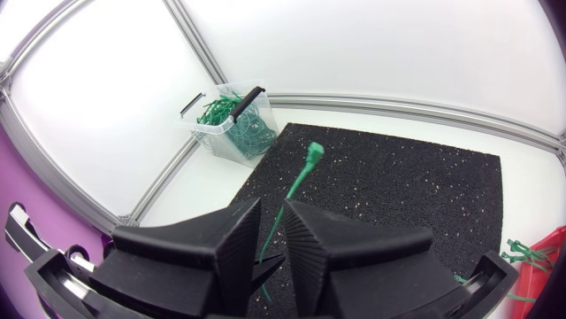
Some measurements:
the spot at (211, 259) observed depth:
3.7 cm
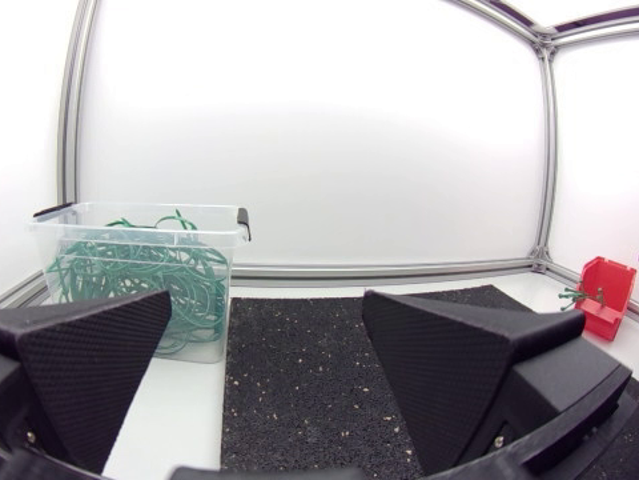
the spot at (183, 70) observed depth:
49.7 cm
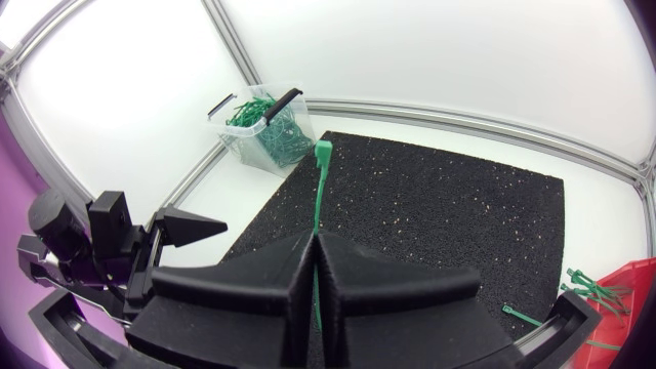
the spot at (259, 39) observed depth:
66.6 cm
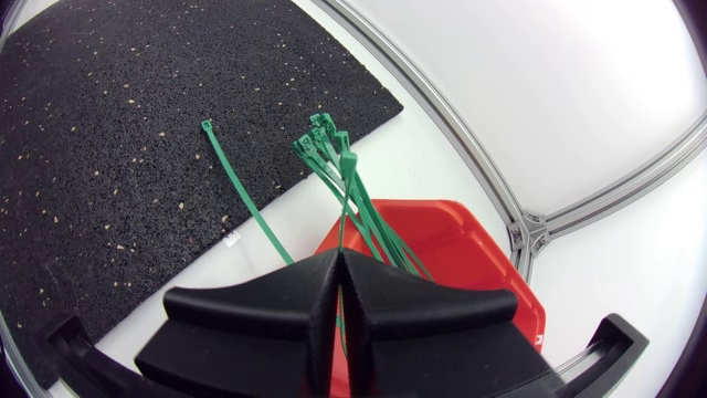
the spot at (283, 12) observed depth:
34.3 cm
